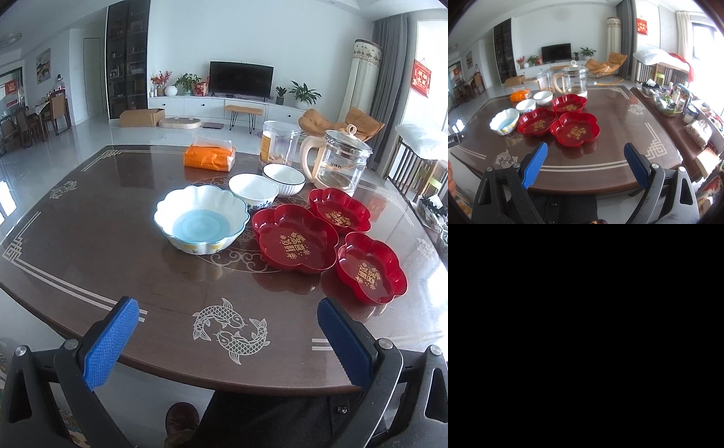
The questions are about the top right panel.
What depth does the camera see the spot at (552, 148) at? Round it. About 34cm.
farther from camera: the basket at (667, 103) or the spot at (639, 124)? The basket at (667, 103).
